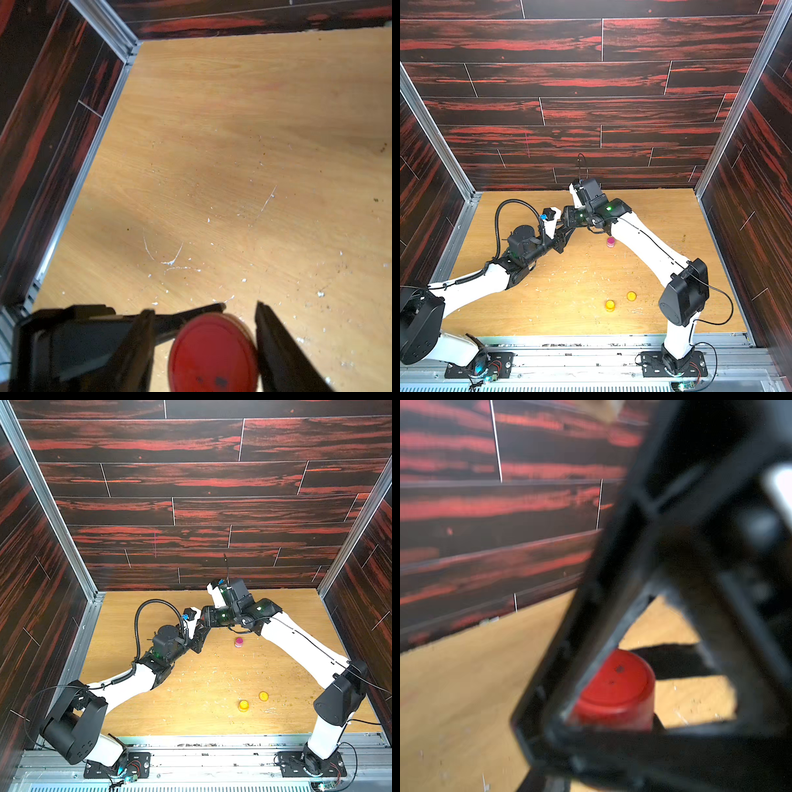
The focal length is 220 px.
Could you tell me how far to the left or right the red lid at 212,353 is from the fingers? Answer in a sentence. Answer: The off-center distance of the red lid at 212,353 from the gripper centerline is 0.4 centimeters to the right.
